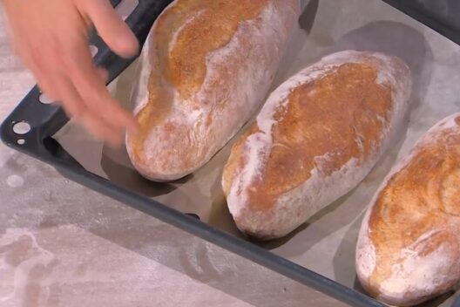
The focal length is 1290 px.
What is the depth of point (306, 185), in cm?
132.3
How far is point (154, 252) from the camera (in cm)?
136.8
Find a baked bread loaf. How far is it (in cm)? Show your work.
Position in the image: (314, 139)
Edge pixels: (234, 220), (396, 57)
Span in pixels = √((396 - 234)² + (220 - 57)²) = 230 px
Actual span ≈ 24.0 cm
Distance from the camera = focal length × actual span / span in pixels = 1290 × 24.0 / 230 = 134.6 cm
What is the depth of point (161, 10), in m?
1.472
